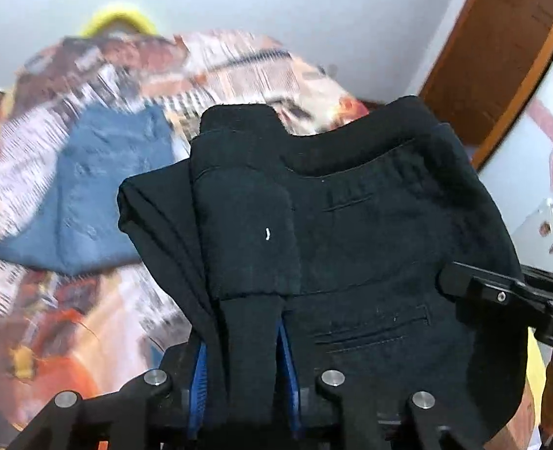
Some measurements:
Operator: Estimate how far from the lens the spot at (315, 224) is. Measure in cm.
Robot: 14.5 centimeters
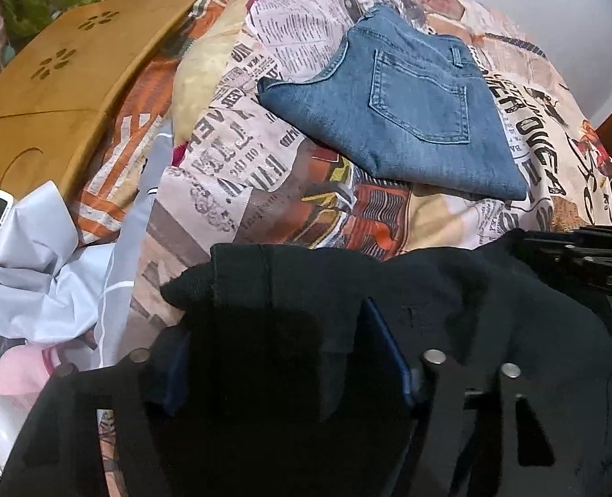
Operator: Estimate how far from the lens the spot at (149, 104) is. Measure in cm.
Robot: 24.8 centimeters
